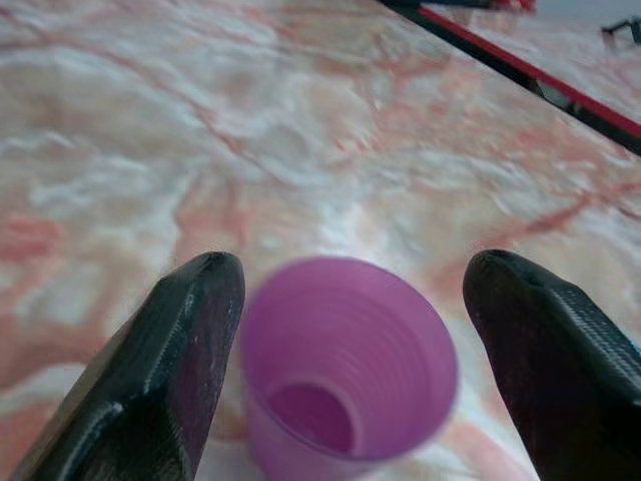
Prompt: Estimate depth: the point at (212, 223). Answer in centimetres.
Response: Around 28.2 centimetres.

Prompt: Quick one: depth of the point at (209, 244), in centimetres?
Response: I'd say 26.8 centimetres.

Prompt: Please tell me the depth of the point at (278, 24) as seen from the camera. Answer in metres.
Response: It's 0.638 metres away.

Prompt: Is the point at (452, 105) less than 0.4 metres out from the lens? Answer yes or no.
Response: no

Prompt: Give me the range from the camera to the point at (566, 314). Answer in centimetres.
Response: 7.0 centimetres, roughly.

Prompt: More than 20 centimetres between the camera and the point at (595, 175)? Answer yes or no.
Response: yes

